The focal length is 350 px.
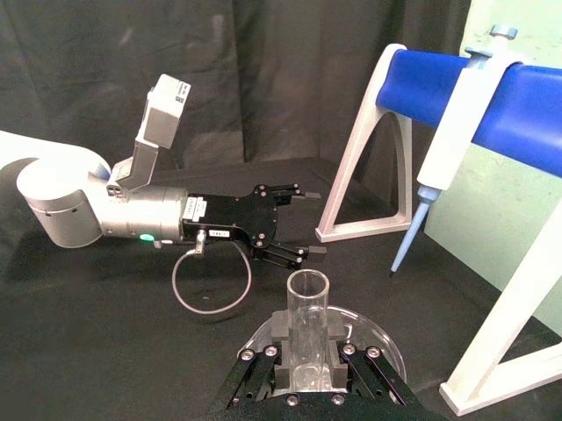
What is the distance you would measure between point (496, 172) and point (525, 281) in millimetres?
583

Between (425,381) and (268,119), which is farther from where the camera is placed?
(268,119)

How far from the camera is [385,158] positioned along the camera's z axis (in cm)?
86.8

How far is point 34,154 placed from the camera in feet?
1.146

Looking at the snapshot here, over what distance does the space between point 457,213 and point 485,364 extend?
66.1cm

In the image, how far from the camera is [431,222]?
96.3 centimetres

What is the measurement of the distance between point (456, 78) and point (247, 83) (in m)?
0.487

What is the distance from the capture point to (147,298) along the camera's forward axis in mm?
412

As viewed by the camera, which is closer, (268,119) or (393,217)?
(393,217)

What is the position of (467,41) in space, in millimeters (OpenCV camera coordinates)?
(409, -371, 748)

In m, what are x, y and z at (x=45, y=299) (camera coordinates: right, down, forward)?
(-0.279, 0.105, 0.407)

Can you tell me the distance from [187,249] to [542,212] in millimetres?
665

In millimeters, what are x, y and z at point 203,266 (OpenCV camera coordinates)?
(-104, 74, 465)

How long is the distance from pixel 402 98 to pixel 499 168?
0.468 m

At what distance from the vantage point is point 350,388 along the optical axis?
13.6 centimetres

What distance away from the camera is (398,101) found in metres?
0.405

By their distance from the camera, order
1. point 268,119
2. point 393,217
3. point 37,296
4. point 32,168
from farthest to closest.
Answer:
point 268,119
point 393,217
point 37,296
point 32,168

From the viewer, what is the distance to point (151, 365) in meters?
0.335

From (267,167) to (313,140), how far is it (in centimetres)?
13.5

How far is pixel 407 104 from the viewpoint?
39.1 cm

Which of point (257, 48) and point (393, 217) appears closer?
point (393, 217)

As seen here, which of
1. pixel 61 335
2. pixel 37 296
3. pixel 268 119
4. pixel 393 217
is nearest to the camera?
pixel 61 335

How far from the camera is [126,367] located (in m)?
0.332
